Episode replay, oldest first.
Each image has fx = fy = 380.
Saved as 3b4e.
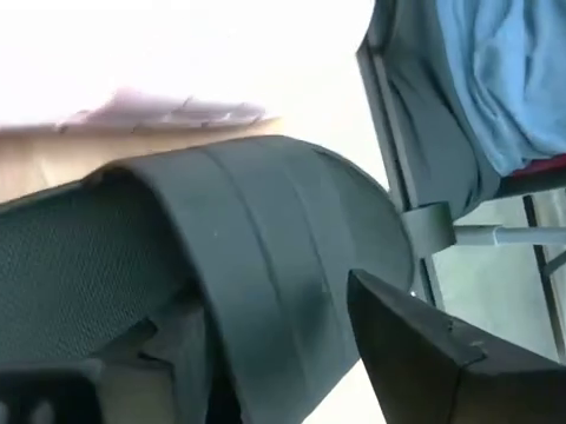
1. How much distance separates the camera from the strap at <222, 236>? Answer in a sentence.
Its depth is about 9 centimeters.
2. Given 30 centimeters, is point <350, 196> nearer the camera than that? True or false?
true
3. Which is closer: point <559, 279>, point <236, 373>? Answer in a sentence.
The nearer one is point <236, 373>.
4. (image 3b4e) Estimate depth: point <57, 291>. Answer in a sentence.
I'd say 10 centimeters.
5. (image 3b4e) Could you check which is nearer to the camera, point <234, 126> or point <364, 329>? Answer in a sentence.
That would be point <364, 329>.
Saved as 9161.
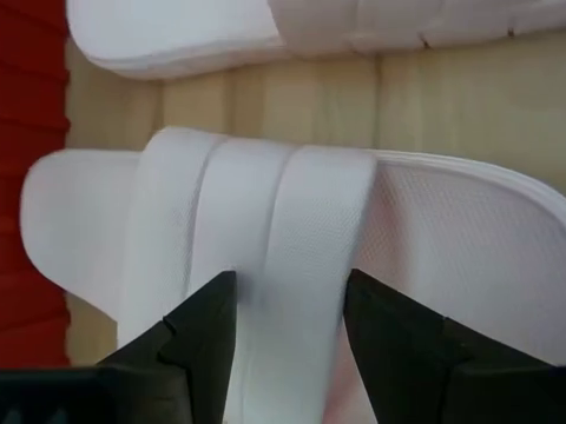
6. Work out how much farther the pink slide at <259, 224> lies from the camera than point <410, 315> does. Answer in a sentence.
The pink slide at <259, 224> is 3 centimeters farther back.
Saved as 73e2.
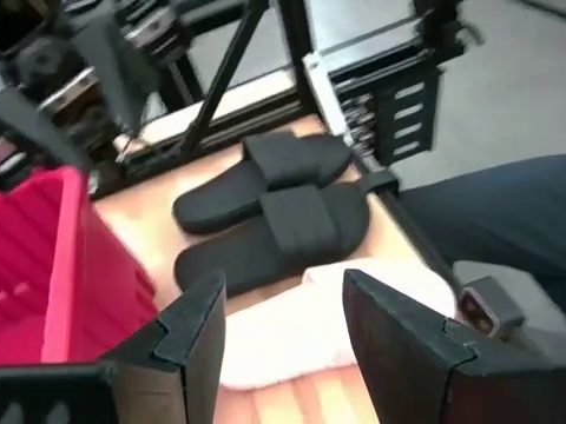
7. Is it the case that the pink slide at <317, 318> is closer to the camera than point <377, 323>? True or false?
false
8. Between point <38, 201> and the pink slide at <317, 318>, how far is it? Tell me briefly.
About 32 centimeters apart.
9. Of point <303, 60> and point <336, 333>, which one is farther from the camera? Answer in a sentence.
Point <303, 60> is deeper.
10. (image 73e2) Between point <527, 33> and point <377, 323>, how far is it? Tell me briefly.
Roughly 266 centimeters in a straight line.
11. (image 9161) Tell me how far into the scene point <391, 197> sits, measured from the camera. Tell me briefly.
12 centimeters or so.
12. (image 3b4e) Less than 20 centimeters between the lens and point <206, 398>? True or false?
true
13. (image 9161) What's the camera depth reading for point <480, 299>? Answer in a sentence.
It's 12 centimeters away.
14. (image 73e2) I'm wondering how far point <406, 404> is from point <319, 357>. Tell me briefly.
32 centimeters or so.
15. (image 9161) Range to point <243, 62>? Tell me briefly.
Estimated at 17 centimeters.
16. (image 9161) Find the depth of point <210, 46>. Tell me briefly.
16 centimeters from the camera.
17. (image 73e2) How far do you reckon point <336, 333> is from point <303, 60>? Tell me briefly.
About 41 centimeters.
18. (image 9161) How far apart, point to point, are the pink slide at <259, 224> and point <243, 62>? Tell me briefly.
Around 9 centimeters.
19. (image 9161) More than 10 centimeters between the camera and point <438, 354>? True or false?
false
